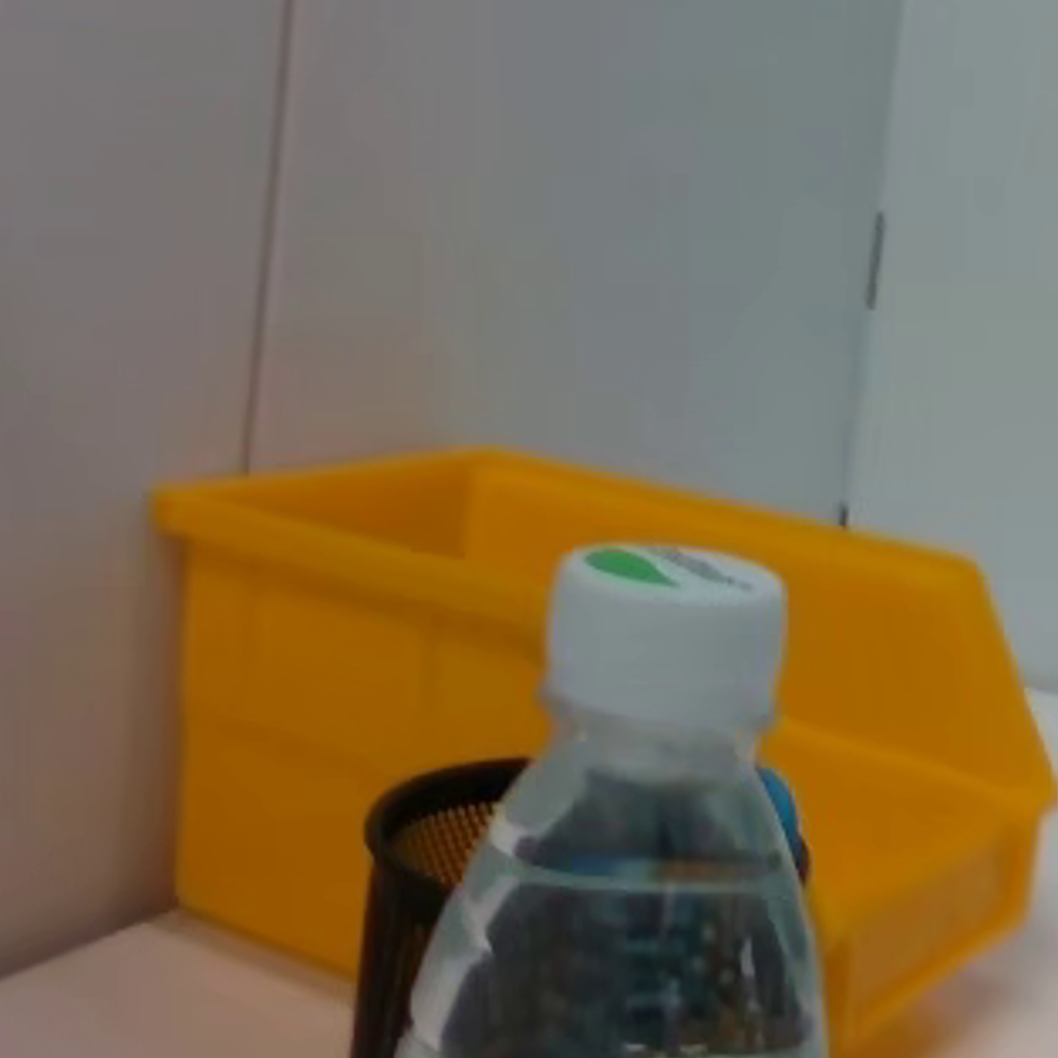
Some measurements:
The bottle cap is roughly 3.1 centimetres across.
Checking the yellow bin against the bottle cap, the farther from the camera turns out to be the yellow bin.
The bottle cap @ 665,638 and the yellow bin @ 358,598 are 27.6 centimetres apart.
